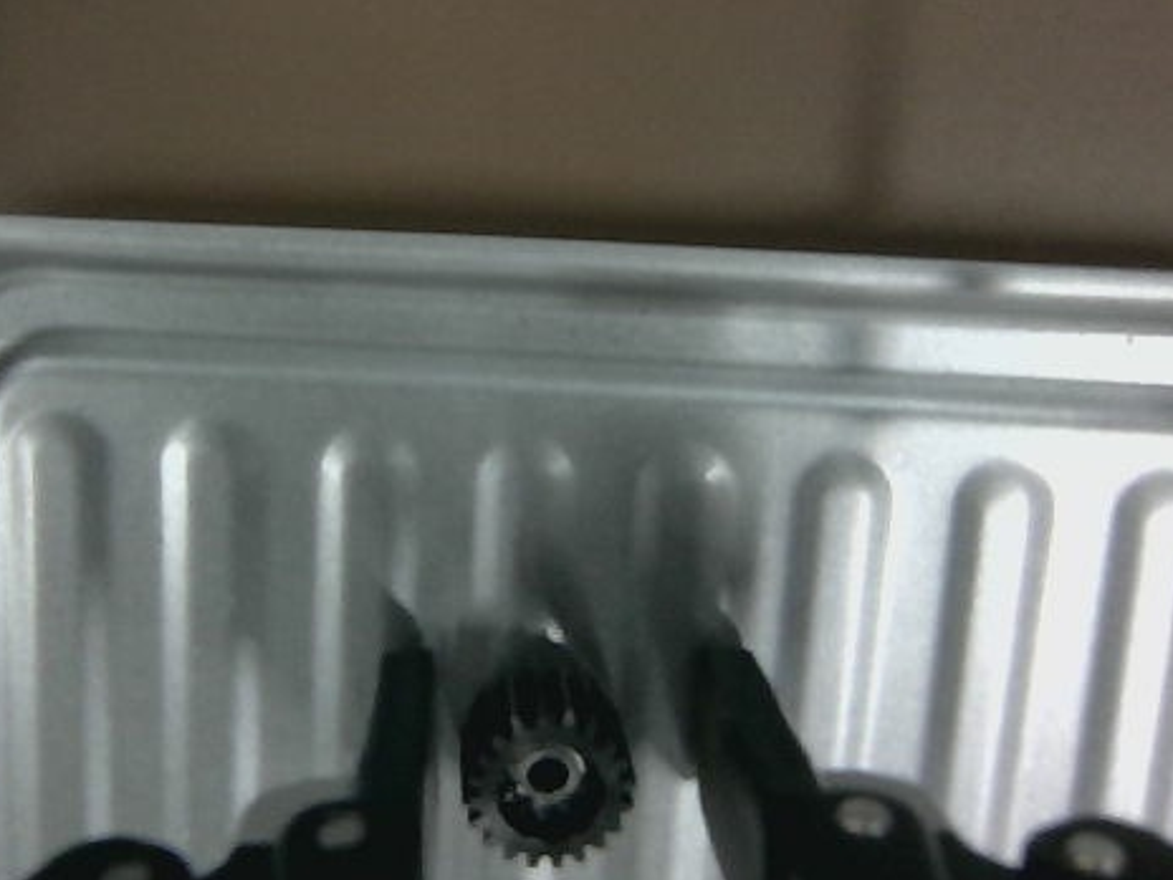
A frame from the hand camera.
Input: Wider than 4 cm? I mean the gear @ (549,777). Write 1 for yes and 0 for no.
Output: 0
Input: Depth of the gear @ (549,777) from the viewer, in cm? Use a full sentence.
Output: Along the camera's viewing axis, the gear @ (549,777) is 14.9 cm out.
